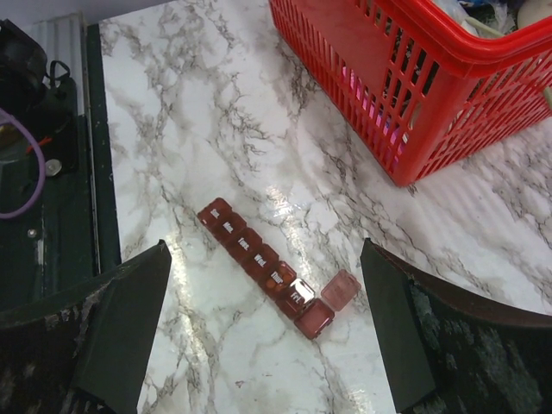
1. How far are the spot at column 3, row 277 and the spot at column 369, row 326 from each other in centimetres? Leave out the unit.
45.0
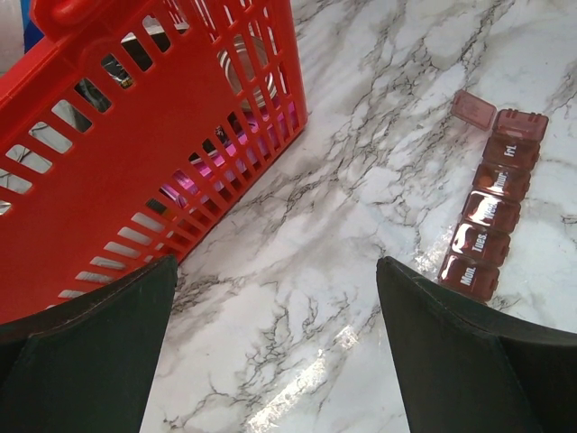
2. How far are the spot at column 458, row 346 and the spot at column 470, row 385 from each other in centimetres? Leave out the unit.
0.8
